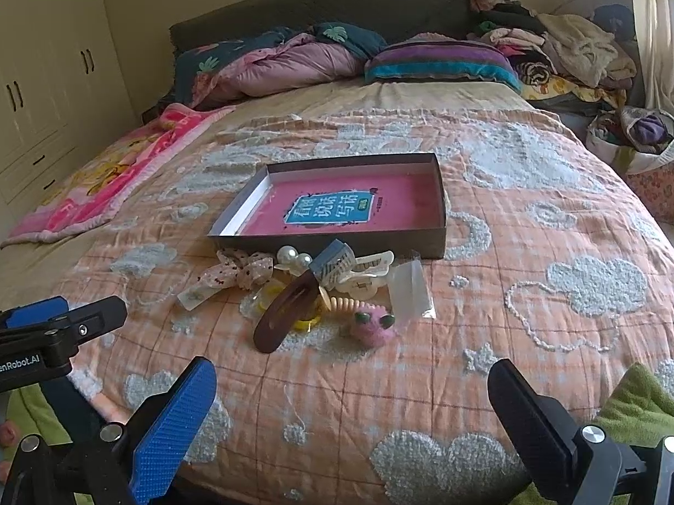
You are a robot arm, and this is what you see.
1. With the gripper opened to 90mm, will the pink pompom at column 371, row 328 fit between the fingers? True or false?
true
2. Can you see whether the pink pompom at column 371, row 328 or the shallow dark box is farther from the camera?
shallow dark box
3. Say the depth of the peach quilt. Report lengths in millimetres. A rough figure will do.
330
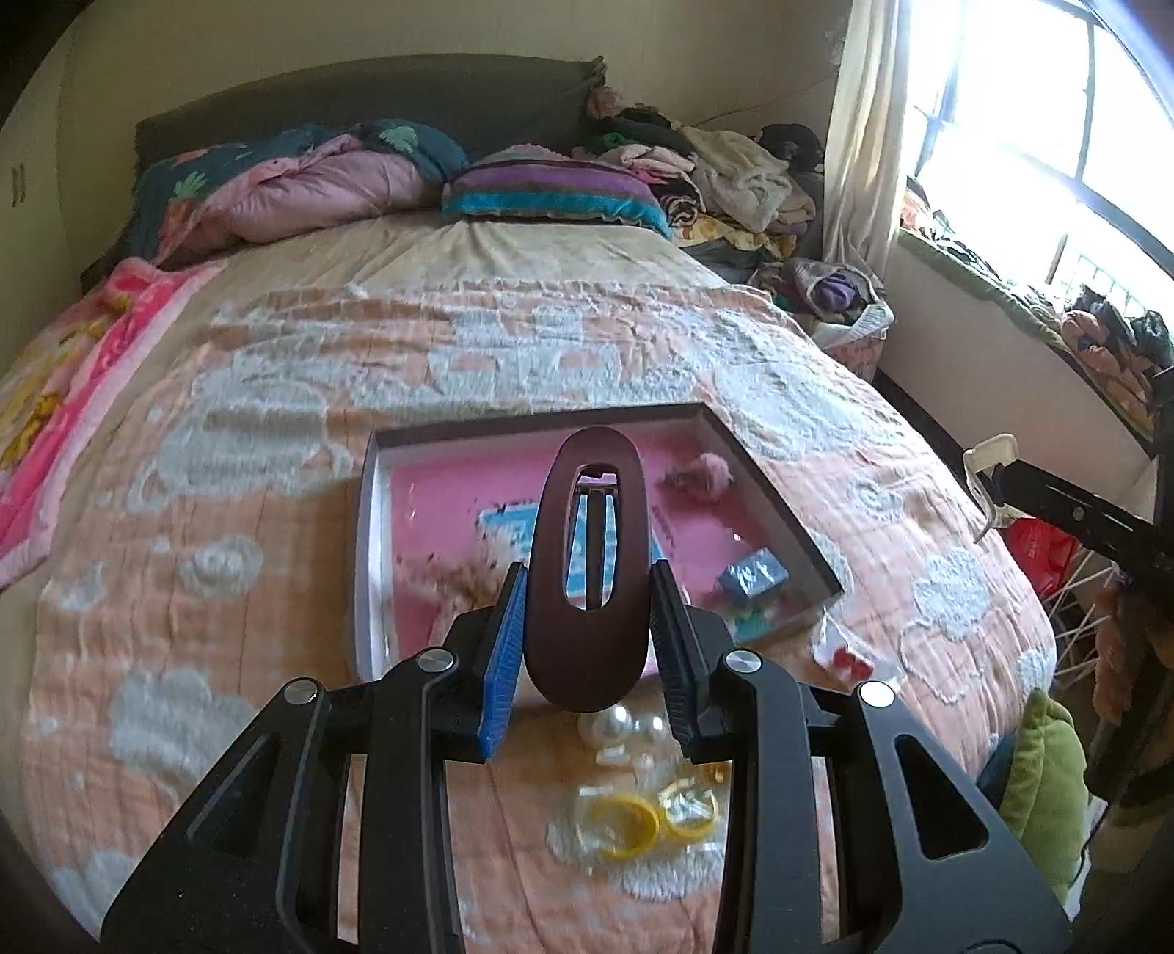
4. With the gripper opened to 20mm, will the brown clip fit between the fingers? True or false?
false
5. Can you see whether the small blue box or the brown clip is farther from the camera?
small blue box
